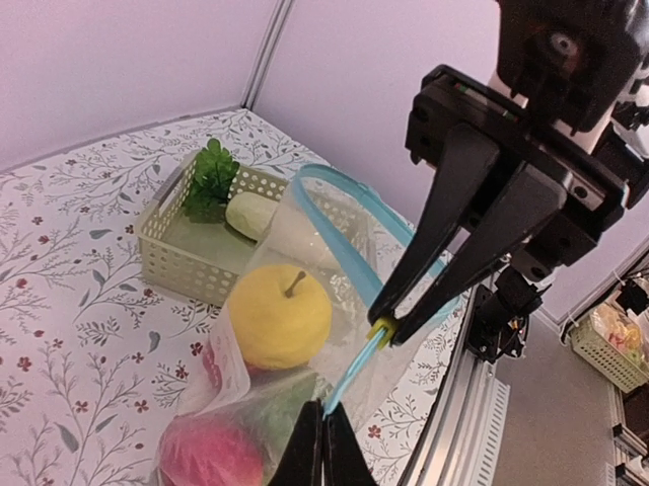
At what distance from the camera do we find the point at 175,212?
45.8 centimetres

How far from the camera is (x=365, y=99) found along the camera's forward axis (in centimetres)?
75.5

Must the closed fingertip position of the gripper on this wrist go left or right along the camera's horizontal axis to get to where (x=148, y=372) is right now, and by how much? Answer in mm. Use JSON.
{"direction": "left", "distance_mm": 180}

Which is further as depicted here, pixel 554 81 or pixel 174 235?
pixel 174 235

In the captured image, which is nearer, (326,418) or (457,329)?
(326,418)

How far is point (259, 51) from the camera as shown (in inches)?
31.55

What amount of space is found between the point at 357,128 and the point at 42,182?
26.34 inches

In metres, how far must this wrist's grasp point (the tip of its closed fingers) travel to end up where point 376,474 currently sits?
0.32

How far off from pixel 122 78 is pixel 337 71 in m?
0.48

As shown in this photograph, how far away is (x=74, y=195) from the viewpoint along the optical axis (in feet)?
1.40

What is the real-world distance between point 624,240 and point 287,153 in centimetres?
80.2

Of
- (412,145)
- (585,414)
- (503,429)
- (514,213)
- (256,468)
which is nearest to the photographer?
(514,213)

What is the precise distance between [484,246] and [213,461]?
20.9 centimetres

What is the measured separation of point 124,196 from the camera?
1.532 ft

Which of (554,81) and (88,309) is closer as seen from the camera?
(554,81)

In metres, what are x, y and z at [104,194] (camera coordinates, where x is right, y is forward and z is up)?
(-0.329, 0.454, 0.066)

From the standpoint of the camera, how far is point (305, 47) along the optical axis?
77.0 centimetres

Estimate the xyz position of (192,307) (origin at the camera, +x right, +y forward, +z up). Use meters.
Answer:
(-0.156, 0.392, -0.083)

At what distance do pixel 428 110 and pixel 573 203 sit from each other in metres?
0.07

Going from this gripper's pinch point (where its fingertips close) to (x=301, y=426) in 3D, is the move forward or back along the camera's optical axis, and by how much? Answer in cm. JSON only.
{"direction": "back", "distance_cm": 1.7}

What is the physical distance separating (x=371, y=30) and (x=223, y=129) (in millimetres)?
403

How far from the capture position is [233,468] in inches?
7.49

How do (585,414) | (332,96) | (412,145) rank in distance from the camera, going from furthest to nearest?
(332,96)
(585,414)
(412,145)

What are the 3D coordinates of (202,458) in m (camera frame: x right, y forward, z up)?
(-0.079, 0.189, -0.147)

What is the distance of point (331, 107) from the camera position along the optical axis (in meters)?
0.81

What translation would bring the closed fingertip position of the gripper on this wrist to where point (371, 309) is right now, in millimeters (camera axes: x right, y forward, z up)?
(17, 25, 27)

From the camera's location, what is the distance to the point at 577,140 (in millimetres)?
111
